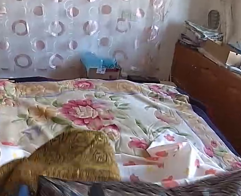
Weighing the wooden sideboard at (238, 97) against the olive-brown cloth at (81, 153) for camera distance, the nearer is the olive-brown cloth.
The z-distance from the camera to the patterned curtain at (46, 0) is 160 cm.
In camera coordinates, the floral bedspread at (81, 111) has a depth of 96 cm.
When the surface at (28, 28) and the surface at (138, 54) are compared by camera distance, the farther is the surface at (138, 54).
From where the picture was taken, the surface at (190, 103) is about 140 cm away.
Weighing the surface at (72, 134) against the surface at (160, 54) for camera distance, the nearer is the surface at (72, 134).
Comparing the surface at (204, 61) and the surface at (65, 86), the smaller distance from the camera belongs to the surface at (65, 86).
